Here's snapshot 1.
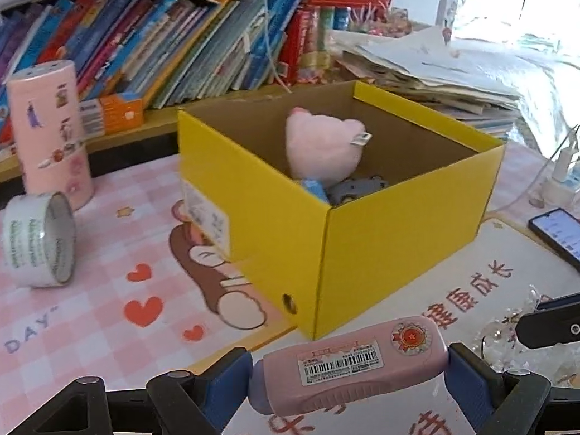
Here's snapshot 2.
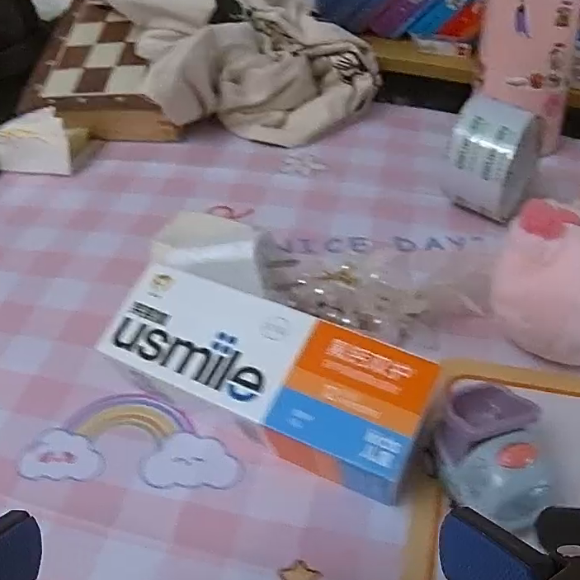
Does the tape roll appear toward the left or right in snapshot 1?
left
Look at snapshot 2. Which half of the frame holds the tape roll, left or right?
right
